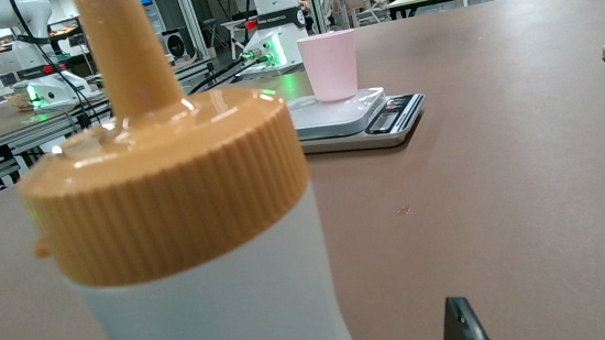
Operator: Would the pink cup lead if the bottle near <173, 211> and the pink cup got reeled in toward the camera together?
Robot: no
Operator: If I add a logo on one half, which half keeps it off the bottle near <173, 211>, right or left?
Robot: right
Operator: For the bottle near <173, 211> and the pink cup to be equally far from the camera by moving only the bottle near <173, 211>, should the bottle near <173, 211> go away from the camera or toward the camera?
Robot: away from the camera
